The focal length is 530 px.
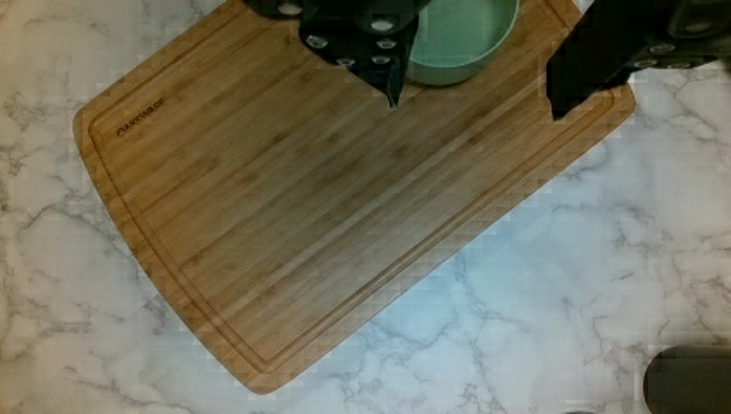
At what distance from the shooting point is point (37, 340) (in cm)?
45.0

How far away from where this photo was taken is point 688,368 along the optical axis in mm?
380

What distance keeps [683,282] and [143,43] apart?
1.680 feet

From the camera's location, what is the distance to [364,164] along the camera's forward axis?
453 millimetres

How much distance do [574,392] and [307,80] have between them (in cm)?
34.3

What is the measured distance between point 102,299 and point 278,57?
25.6 centimetres

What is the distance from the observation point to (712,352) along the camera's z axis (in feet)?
1.27

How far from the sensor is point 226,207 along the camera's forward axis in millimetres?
450

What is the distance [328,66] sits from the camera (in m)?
0.47

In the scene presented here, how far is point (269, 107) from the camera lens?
464 mm

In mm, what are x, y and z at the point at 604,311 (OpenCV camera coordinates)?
(191, 91, 441)

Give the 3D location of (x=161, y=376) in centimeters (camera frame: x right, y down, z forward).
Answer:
(-17.6, 14.6, 44.3)

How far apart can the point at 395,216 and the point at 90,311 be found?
271 millimetres

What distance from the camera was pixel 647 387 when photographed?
0.43 meters
